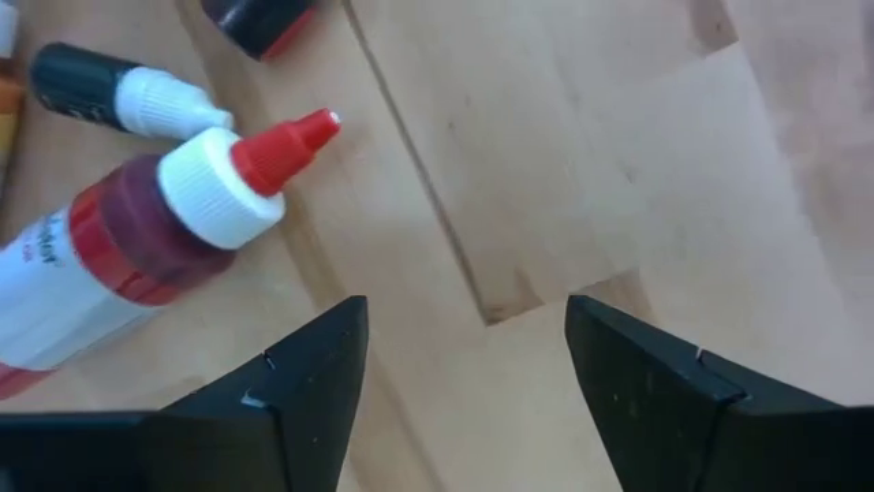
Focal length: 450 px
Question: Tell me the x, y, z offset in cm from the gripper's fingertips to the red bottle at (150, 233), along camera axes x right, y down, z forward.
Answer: (-7.4, -2.1, -1.1)

